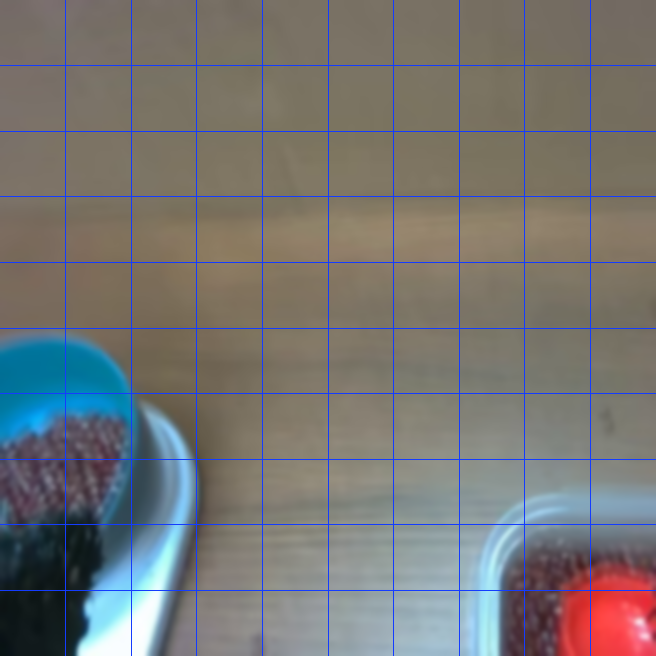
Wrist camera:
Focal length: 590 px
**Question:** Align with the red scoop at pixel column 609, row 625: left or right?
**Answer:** right

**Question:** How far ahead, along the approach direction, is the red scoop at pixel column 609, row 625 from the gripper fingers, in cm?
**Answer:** 11.9

